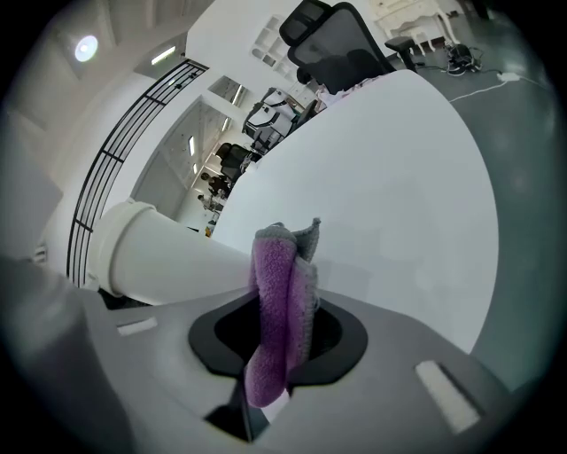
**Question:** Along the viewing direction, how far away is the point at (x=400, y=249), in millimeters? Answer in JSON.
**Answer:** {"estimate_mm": 83}

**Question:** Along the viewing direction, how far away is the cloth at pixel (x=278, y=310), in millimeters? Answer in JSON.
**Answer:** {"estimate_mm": 73}

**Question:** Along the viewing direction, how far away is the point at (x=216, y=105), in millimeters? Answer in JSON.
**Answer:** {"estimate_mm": 2457}

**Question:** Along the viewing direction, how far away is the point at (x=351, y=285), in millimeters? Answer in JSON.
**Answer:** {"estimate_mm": 103}

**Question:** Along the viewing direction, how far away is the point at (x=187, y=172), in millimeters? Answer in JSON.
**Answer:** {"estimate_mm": 4188}

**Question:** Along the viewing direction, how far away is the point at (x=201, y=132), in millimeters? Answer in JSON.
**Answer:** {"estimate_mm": 4096}

